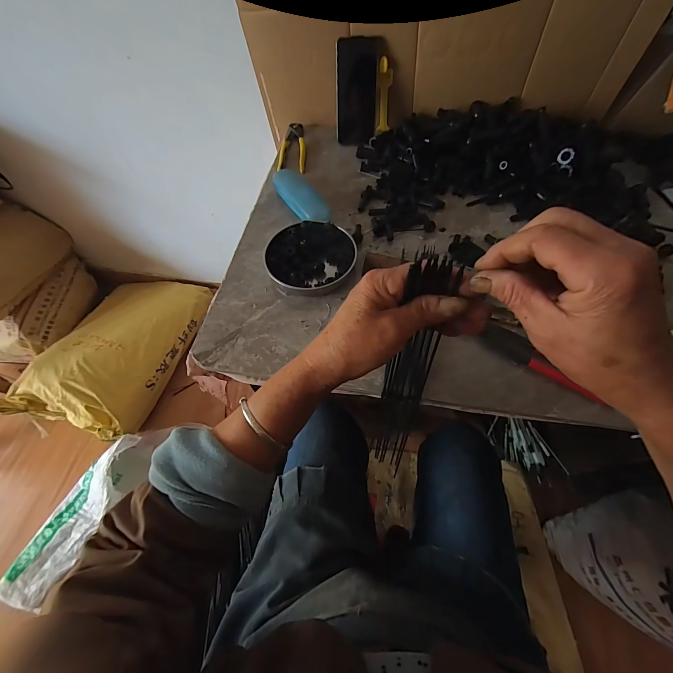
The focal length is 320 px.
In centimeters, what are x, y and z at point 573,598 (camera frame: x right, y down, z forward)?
(68.5, 75.7, 92.5)

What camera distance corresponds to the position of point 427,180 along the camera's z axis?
59.6 centimetres

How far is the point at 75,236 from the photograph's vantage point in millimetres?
1291

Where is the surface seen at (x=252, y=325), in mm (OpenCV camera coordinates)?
(-121, -16, 462)

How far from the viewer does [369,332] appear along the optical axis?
0.747 ft

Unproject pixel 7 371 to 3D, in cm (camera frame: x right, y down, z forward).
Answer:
(-142.2, 15.3, 138.2)

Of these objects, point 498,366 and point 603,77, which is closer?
point 498,366

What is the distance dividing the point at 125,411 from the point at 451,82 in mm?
1286

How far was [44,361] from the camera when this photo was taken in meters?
1.087

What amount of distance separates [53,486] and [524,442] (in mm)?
1650

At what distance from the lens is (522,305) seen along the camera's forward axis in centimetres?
19.8

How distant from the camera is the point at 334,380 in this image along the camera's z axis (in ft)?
0.791

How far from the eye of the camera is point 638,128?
0.657m

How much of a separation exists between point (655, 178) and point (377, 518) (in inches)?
42.59

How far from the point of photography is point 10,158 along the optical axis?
1.066m

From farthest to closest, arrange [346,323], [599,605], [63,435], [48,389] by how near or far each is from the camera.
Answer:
[63,435] > [48,389] > [599,605] > [346,323]

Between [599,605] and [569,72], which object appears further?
[599,605]

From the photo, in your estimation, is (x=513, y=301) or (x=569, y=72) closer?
(x=513, y=301)

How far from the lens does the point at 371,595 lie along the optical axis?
36.7 centimetres

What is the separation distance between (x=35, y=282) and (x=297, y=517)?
138.3 cm

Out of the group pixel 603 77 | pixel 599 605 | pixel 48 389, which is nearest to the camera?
pixel 603 77

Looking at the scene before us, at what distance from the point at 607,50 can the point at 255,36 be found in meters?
0.639

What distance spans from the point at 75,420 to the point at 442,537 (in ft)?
3.767
